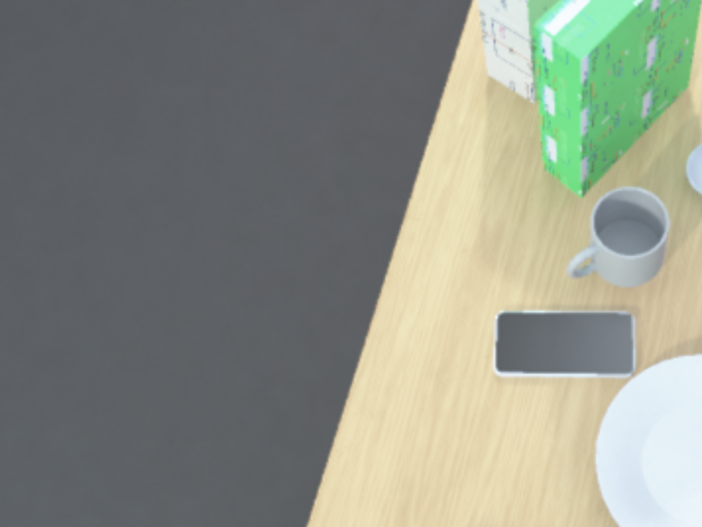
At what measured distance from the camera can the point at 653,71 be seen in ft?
4.097

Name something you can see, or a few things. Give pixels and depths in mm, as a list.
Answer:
- phone (563, 345): 1277 mm

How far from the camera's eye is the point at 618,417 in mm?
1228

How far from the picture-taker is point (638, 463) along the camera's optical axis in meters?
1.219

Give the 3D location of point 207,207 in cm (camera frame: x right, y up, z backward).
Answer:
(-27.0, 10.8, -239.2)

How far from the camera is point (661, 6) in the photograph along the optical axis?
1143 millimetres

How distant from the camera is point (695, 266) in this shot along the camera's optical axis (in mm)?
1292

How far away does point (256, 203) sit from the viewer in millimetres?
2377

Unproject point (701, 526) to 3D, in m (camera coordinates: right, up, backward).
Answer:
(0.344, -0.260, -1.186)

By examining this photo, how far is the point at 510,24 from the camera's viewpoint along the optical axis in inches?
50.37

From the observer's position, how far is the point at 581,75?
1105 millimetres
